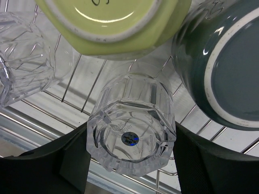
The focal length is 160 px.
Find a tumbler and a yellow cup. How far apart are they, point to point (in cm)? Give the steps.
Tumbler: at (129, 101), depth ≈ 10.5 cm
Yellow cup: at (113, 28), depth ≈ 6.3 cm
Difference in the image plane ≈ 3.0 cm
Depth difference = 10.5 − 6.3 = 4.2 cm
Distance = √(difference in the image plane² + depth difference²) = √(3.0² + 4.2²) = 5.2 cm
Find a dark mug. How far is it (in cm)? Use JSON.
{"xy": [218, 68], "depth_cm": 8.5}
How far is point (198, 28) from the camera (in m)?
0.097
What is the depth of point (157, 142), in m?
0.113
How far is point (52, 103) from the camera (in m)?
0.248
